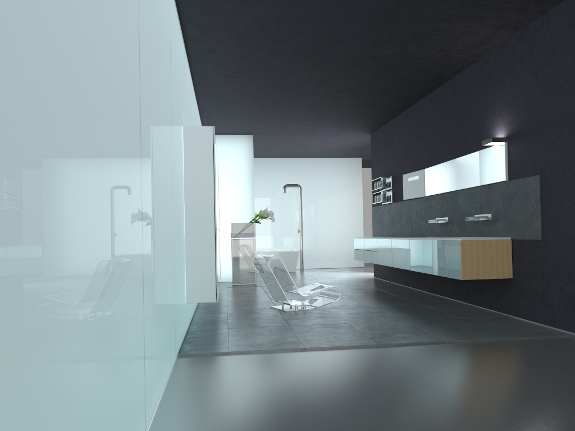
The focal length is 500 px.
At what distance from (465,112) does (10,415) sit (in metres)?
8.05

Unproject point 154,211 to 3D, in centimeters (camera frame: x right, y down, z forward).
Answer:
(-96, -10, 359)

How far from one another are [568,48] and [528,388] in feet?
13.0

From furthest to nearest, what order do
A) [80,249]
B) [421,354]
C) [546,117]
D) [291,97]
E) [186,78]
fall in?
[291,97], [186,78], [546,117], [421,354], [80,249]

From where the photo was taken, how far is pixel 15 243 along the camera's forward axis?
120 cm

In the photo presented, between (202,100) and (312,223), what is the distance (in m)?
8.10

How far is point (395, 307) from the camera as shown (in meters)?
7.88

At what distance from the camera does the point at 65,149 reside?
1.60m

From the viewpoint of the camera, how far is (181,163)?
19.3 ft

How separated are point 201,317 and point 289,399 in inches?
150

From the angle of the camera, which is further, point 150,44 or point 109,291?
point 150,44

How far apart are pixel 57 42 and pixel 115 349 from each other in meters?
1.34

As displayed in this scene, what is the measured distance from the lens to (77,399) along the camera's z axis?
5.47 feet

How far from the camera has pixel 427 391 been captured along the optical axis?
376cm

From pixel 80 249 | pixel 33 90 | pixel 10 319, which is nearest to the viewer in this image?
pixel 10 319

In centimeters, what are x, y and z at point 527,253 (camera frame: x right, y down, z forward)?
(311, 35, 645)

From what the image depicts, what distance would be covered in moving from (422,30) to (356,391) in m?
4.77

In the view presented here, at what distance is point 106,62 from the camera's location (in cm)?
218

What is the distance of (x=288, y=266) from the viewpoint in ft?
51.0

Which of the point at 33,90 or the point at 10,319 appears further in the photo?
the point at 33,90

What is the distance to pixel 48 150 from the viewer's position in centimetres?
143

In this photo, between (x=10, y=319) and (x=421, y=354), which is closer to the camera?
(x=10, y=319)

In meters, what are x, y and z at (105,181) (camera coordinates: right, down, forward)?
(-0.77, -0.19, 2.11)
